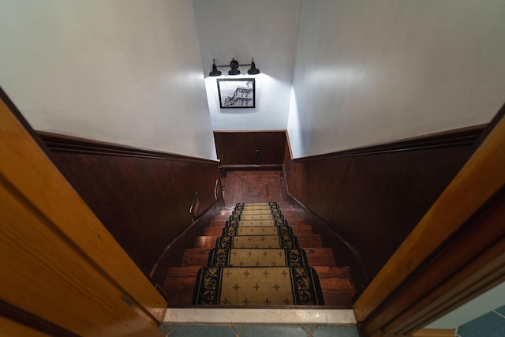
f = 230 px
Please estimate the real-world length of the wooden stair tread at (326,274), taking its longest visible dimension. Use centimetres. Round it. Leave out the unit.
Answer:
88
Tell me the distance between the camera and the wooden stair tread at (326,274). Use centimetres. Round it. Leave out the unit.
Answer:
110
